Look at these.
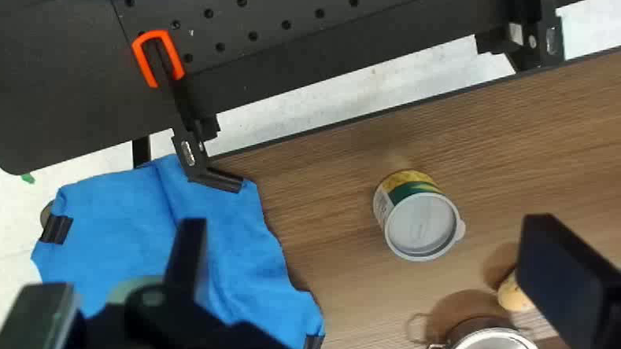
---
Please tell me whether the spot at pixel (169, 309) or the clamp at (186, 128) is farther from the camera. the clamp at (186, 128)
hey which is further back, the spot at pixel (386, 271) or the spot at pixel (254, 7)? the spot at pixel (386, 271)
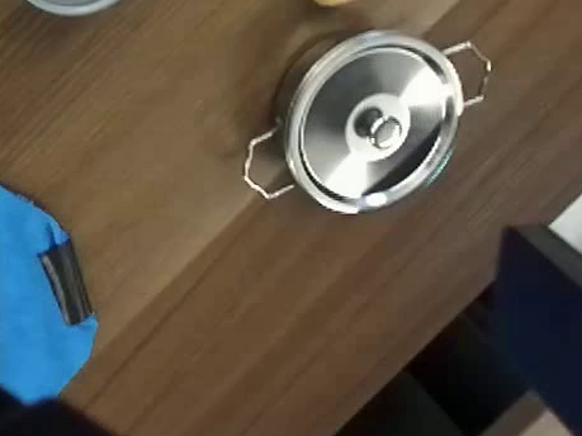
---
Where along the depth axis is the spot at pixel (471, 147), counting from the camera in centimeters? 56.6 centimetres
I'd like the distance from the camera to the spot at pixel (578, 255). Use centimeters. 15.6 centimetres
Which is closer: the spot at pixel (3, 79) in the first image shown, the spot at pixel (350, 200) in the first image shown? the spot at pixel (3, 79) in the first image shown
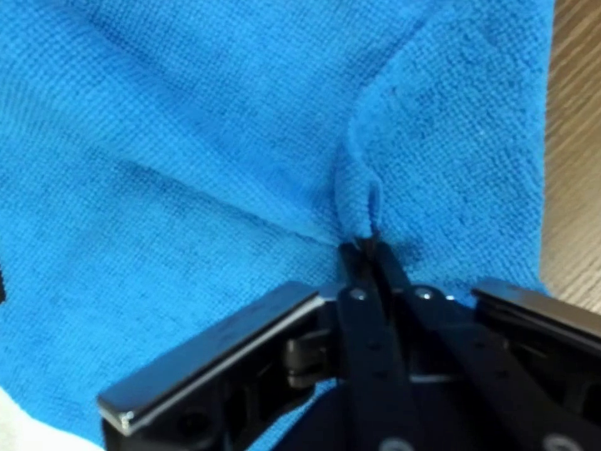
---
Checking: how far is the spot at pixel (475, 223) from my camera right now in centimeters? 15.6 centimetres
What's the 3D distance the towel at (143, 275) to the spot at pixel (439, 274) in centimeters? 11.1 centimetres
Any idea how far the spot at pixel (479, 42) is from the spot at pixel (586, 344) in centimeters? 9.3 centimetres
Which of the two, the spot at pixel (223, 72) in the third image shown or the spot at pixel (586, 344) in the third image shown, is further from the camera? the spot at pixel (223, 72) in the third image shown
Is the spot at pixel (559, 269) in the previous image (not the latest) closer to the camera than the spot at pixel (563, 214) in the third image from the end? yes
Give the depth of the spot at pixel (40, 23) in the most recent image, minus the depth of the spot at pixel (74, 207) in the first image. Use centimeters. -40.8 centimetres
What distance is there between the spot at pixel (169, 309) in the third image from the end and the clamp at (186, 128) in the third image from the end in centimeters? 33.5 centimetres
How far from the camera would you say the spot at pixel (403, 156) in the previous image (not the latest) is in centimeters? 52.1 centimetres
